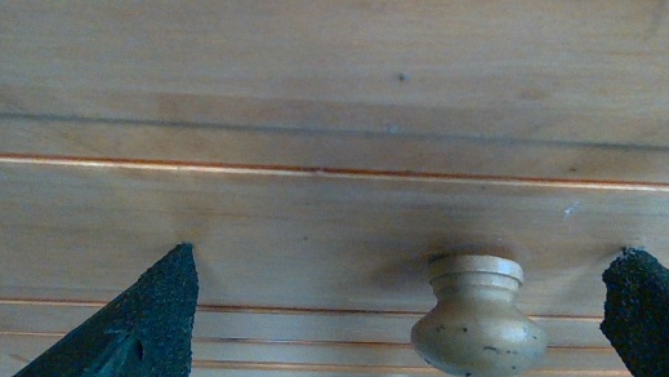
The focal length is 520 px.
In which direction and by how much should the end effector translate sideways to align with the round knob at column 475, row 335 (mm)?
right: 14 millimetres
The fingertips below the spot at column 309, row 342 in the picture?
no
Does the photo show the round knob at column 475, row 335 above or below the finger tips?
below
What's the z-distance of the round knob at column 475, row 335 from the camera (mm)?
91 millimetres
